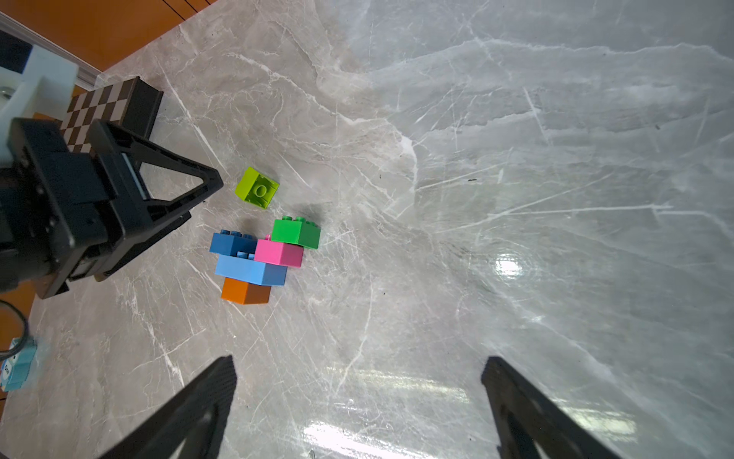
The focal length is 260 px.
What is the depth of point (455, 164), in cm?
21.6
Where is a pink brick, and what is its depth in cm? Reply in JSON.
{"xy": [279, 254], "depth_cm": 23.2}
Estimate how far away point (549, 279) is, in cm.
17.4
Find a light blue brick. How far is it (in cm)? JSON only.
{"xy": [250, 270], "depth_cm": 24.2}
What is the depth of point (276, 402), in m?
0.237
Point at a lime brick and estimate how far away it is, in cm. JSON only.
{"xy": [257, 188], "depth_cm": 27.4}
